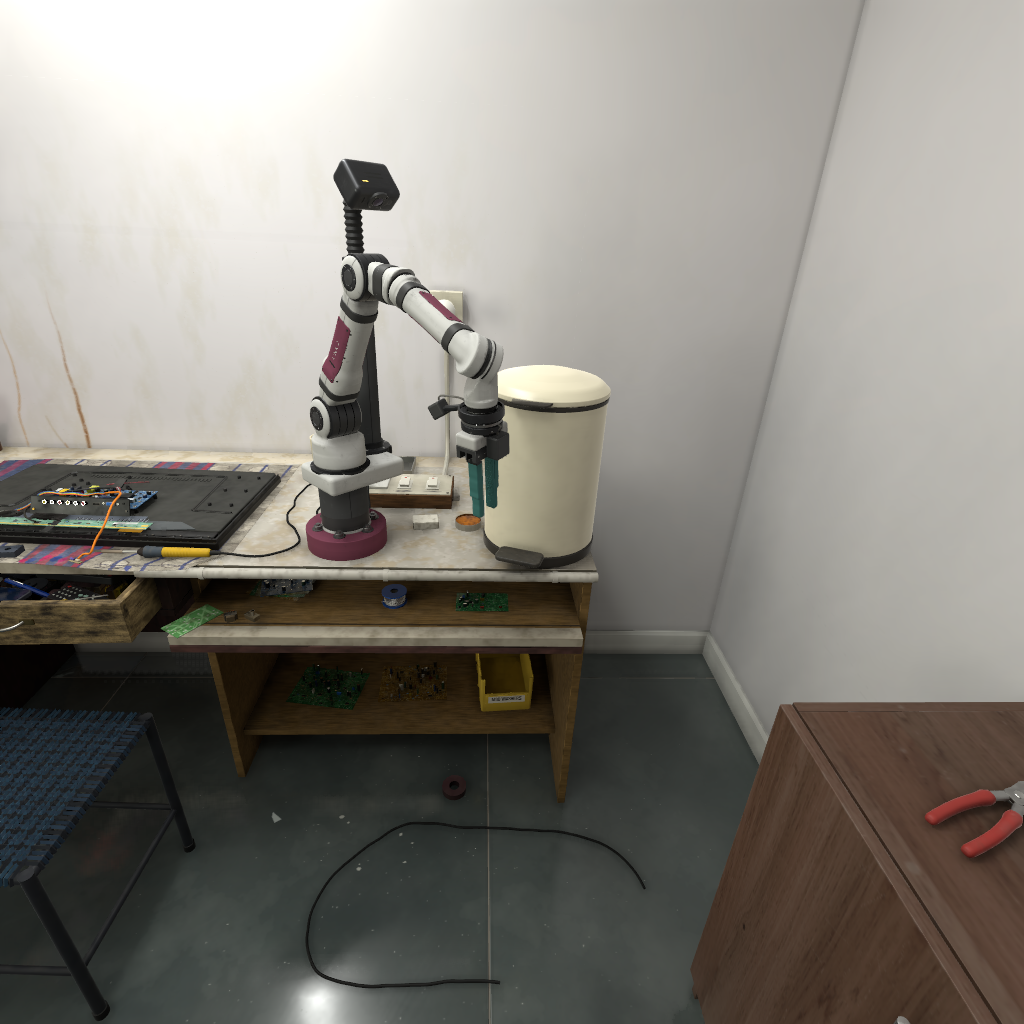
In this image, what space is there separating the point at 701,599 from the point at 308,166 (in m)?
1.776

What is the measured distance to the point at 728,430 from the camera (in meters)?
1.755

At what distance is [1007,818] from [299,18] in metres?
1.896

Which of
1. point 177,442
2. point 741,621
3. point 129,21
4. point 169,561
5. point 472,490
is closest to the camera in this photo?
point 472,490

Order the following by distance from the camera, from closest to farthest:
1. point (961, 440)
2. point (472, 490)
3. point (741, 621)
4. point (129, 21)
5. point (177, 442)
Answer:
point (472, 490) < point (961, 440) < point (129, 21) < point (177, 442) < point (741, 621)

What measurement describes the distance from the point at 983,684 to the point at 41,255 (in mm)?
2275

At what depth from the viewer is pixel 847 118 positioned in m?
1.358

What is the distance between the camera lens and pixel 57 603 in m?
1.073

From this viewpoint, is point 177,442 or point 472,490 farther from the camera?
point 177,442

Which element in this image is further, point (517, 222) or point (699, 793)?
point (699, 793)

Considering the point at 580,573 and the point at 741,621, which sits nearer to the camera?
the point at 580,573

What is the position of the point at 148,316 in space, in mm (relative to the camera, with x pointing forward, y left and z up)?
(1534, 980, 527)

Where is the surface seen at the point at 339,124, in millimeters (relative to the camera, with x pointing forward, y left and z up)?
(1362, 413, 928)

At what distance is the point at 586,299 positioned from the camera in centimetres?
156.5

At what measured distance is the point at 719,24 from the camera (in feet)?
4.297

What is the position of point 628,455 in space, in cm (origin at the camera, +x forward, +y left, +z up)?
(177.8, -36.4, 17.7)

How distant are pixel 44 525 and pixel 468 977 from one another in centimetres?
129.8

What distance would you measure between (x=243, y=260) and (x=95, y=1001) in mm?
1634

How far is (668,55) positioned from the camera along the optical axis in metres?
1.331

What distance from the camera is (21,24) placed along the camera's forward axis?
125.5 centimetres

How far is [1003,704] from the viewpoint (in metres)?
0.839

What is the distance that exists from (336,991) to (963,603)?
1.419m

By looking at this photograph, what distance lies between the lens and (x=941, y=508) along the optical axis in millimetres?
1061
